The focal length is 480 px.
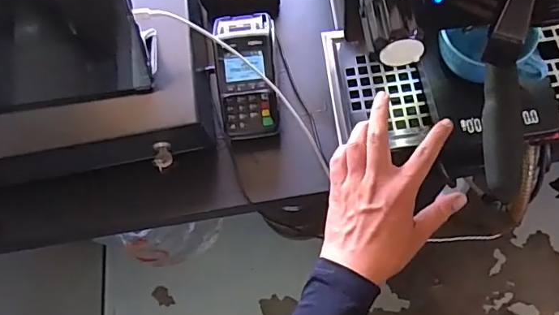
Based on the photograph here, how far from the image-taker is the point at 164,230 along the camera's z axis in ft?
4.370

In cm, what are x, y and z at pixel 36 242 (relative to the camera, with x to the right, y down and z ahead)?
(-32.3, 11.2, 68.6)

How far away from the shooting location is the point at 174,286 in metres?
1.535

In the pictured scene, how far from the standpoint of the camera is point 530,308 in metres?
1.371

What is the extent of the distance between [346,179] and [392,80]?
151mm

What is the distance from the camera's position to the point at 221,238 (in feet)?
5.053

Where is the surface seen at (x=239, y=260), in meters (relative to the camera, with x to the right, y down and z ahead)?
(-0.118, 0.316, 1.528)

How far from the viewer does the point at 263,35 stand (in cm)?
61.8

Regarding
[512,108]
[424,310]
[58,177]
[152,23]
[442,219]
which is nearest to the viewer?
[512,108]

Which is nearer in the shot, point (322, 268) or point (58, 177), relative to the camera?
point (322, 268)

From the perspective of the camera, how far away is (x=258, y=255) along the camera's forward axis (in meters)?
1.525

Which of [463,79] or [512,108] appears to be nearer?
[512,108]

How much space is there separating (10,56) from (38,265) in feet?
1.625

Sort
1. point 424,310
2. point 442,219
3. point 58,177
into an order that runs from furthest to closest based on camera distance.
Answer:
point 424,310
point 58,177
point 442,219

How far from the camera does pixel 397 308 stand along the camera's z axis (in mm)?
1423

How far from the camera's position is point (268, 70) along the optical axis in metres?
0.623

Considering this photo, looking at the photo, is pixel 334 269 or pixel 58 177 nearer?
pixel 334 269

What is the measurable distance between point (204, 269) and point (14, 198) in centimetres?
92.6

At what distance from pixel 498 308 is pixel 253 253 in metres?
0.751

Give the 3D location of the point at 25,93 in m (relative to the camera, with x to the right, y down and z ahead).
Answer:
(-0.602, -0.155, 1.211)

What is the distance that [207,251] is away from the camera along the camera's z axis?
60.54 inches

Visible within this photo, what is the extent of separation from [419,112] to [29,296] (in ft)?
3.374

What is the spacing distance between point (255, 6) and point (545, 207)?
1168 mm
